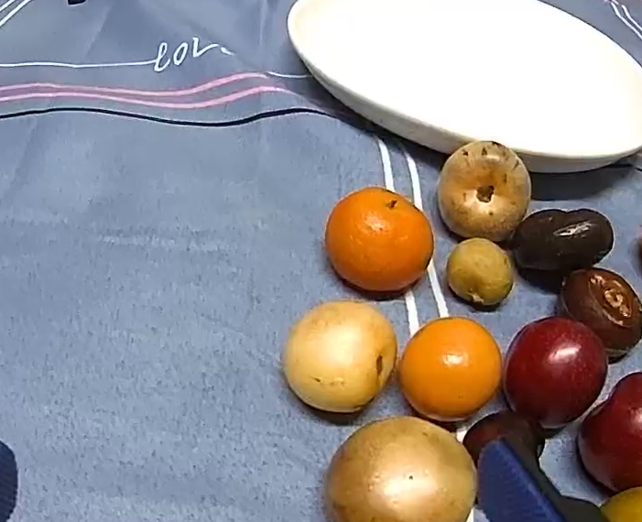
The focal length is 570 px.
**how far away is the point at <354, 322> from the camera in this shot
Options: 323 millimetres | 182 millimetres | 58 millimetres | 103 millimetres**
182 millimetres

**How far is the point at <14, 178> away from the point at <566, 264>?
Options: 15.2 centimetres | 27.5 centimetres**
27.5 centimetres

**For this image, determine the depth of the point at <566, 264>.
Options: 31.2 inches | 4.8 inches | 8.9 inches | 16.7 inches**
8.9 inches

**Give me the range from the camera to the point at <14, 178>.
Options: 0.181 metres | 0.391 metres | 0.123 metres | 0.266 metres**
0.266 metres

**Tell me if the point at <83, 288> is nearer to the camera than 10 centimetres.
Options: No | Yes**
No

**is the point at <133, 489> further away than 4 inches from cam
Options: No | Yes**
Yes

